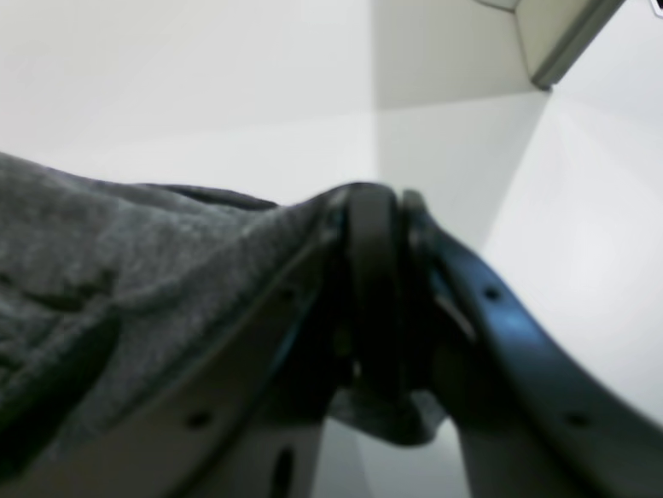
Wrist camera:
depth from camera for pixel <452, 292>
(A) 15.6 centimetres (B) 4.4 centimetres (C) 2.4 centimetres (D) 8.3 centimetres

(D)

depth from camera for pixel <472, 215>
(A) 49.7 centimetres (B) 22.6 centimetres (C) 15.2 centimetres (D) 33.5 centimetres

(D)

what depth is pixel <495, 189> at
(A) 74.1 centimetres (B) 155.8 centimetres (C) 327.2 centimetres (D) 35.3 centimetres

(D)

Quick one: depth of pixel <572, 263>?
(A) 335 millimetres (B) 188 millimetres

(A)

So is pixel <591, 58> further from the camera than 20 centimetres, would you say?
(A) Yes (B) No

(A)

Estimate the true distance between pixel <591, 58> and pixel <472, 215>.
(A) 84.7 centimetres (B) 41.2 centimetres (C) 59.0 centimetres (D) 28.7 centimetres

(D)

